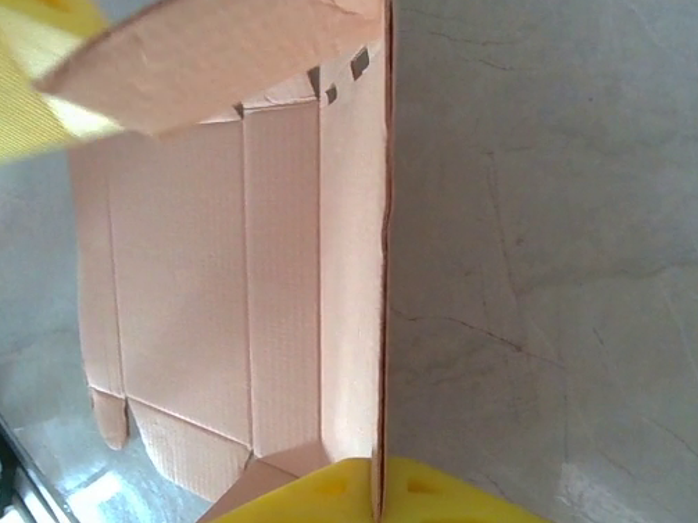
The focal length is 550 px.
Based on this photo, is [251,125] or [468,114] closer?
[468,114]

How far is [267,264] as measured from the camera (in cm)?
21.1

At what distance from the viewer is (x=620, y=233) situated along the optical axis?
0.459 feet

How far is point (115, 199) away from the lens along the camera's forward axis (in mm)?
261

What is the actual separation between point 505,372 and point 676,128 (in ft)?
0.27

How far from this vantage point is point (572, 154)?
145 mm

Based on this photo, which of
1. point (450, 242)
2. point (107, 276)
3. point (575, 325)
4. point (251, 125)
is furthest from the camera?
point (107, 276)

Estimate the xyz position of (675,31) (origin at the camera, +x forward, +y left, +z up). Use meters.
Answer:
(0.128, -0.078, 0.055)

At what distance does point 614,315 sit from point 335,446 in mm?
109

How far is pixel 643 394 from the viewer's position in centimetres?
14.0

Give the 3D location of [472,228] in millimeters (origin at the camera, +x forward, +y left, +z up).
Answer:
(165, -38, 10)

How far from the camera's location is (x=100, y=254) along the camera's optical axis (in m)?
0.28

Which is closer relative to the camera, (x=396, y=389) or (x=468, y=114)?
(x=468, y=114)

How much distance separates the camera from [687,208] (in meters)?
0.13

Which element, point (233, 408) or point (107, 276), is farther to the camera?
point (107, 276)

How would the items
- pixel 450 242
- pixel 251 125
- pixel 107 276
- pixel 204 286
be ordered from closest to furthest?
1. pixel 450 242
2. pixel 251 125
3. pixel 204 286
4. pixel 107 276

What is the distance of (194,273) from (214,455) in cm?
8.6

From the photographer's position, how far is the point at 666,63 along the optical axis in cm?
13.0

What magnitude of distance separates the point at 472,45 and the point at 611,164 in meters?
0.05

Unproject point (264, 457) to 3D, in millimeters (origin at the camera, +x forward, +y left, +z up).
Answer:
(230, 36, -83)

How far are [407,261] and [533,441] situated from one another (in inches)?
2.69

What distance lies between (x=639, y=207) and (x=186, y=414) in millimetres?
212

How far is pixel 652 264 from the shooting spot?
0.446ft
